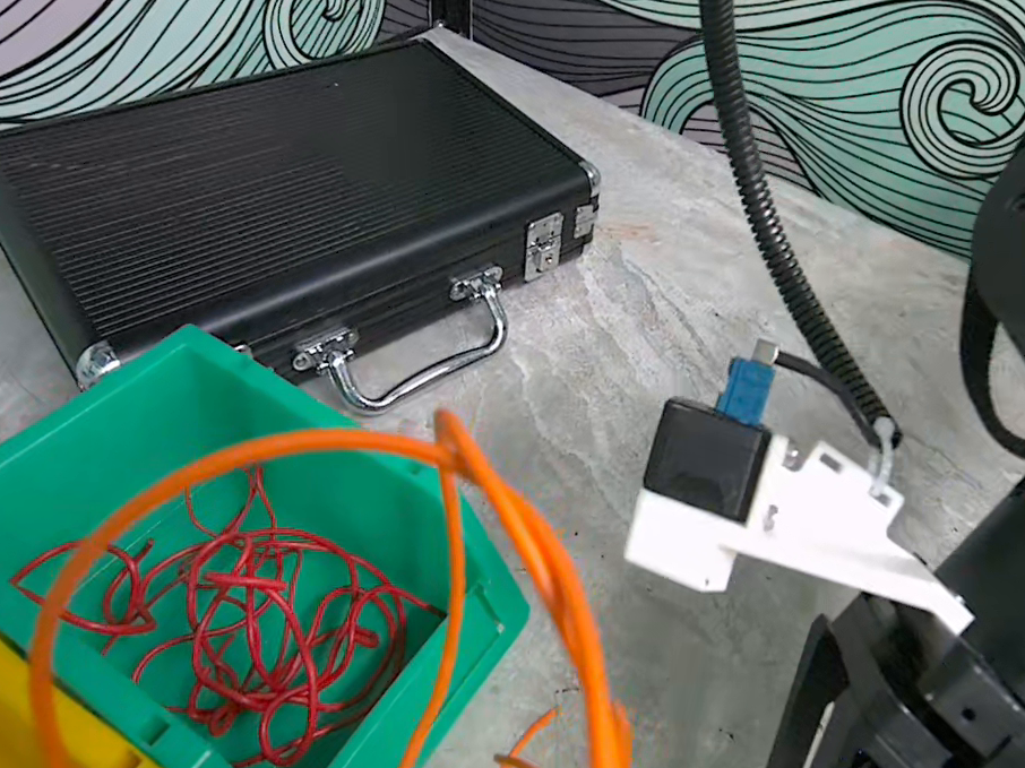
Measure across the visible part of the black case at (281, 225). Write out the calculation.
Real span ≈ 29.7 cm
Edges: (21, 283), (580, 159)
Span in pixels = √((580 - 21)² + (283 - 159)²) = 573 px
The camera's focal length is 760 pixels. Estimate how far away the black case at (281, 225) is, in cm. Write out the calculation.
Distance = focal length · real span / span in pixels = 760 · 29.7 / 573 = 39.4 cm
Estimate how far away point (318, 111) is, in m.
0.482
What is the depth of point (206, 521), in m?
0.342
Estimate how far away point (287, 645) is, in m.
0.313
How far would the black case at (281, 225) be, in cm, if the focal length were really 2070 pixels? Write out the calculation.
Distance = focal length · real span / span in pixels = 2070 · 29.7 / 573 = 107.3 cm
